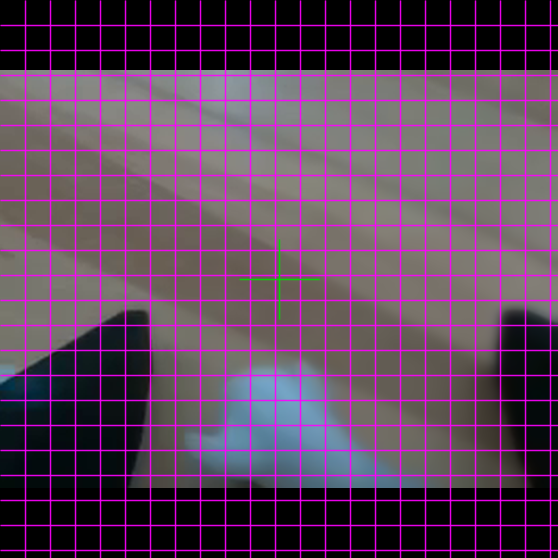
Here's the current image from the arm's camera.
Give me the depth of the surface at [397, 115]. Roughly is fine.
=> 15 cm
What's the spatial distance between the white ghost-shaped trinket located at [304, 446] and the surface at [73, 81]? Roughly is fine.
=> 11 cm
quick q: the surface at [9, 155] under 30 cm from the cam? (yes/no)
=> yes
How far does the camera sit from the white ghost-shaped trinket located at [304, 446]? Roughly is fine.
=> 10 cm
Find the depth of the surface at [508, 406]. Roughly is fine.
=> 10 cm
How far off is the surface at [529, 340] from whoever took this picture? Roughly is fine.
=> 10 cm
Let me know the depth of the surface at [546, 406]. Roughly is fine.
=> 9 cm
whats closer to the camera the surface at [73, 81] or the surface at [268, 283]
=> the surface at [268, 283]
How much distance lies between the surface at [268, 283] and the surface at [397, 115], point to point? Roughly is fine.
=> 6 cm
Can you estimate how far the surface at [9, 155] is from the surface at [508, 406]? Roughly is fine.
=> 11 cm
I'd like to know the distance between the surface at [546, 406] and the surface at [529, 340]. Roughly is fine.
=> 1 cm
